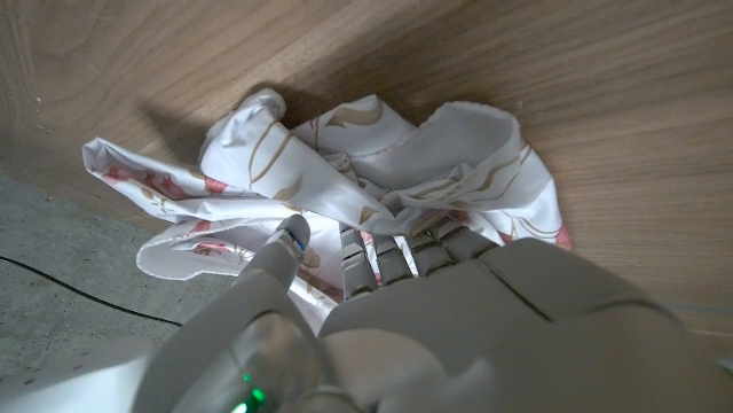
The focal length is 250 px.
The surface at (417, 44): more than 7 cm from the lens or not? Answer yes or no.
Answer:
Yes
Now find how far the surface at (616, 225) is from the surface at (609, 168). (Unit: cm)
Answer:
Approximately 5.2 cm
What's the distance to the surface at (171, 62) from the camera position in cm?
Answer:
Approximately 13.3 cm
